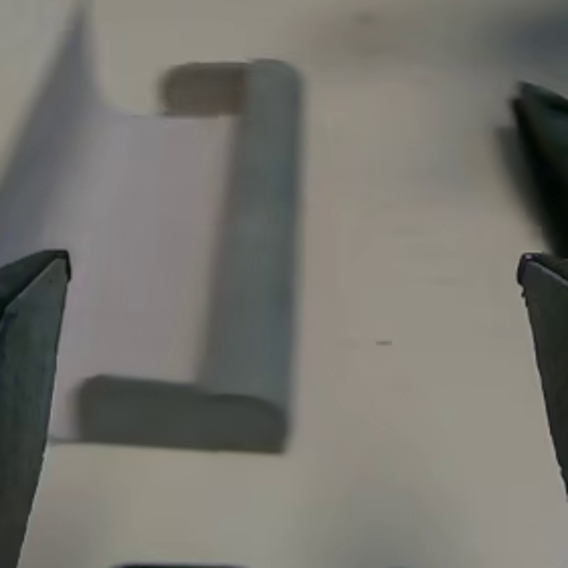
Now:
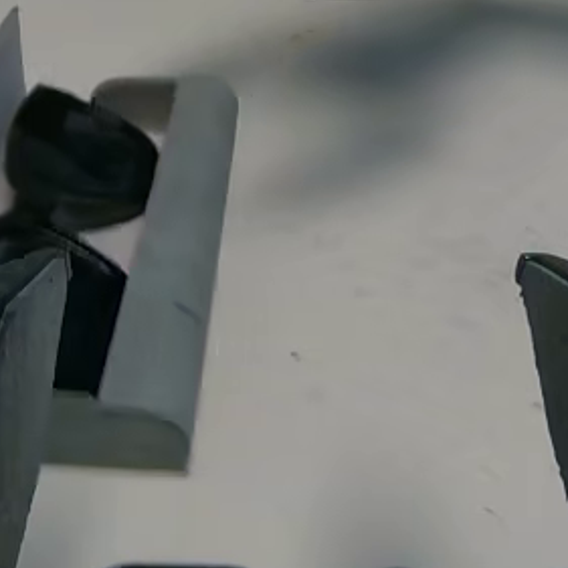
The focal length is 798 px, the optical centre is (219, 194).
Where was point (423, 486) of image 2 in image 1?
[509, 472]
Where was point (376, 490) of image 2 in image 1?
[464, 475]
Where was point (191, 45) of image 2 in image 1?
[258, 27]
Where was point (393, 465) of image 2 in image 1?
[479, 452]
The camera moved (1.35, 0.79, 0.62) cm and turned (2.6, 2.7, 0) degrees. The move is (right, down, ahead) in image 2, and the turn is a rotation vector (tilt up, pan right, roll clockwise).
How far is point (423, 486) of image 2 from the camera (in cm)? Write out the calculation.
Same point in image 1: (509, 472)
Lens distortion: small
Corrected for the turn = (509, 472) rotated by (-2.6, -2.7, 0) degrees = (472, 508)
Disparity in x = 472 - 423 = 49 px
Pixels from centre = 472 - 219 = 253 px
Depth = (focal length * move right - pixels from centre * move ahead) / disparity = (798 * 1.35 - 253 * 0.62) / 49 = (1077.3 - 156.86) / 49 = 920.44 / 49 = 18.8 cm
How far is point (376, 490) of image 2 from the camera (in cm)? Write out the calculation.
Same point in image 1: (464, 475)
Lens distortion: small
Corrected for the turn = (464, 475) rotated by (-2.6, -2.7, 0) degrees = (427, 512)
Disparity in x = 427 - 376 = 51 px
Pixels from centre = 427 - 219 = 208 px
Depth = (focal length * move right - pixels from centre * move ahead) / disparity = (798 * 1.35 - 208 * 0.62) / 51 = (1077.3 - 128.96) / 51 = 948.34 / 51 = 18.6 cm
